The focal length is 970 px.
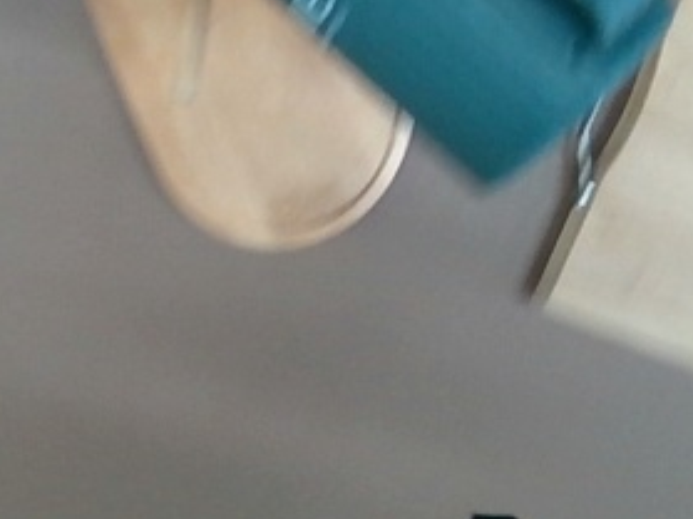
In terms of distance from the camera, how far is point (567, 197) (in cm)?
55.7

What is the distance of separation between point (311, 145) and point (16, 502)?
246mm

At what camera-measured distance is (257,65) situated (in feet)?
1.568

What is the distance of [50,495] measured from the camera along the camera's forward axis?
509mm

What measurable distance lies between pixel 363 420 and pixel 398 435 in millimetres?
24

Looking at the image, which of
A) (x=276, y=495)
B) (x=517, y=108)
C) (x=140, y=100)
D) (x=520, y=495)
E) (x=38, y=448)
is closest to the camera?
(x=517, y=108)

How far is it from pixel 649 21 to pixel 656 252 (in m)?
0.339

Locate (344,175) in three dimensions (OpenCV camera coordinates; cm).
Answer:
(-0.2, -4.5, 50.6)

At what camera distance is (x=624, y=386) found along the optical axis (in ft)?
1.966

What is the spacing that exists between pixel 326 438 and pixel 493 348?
0.355ft

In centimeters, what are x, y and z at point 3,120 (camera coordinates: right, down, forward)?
(-16.8, -6.8, 45.5)

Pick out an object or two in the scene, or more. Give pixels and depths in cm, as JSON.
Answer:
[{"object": "rack", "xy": [237, 135], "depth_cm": 48.4}]

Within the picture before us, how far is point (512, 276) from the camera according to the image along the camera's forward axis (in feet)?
1.836

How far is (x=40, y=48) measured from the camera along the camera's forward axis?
1.485 feet

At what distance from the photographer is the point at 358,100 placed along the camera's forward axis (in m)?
0.498

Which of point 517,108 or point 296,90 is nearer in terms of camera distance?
point 517,108

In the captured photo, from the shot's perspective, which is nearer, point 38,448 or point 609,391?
point 38,448

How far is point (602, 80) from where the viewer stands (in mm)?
246
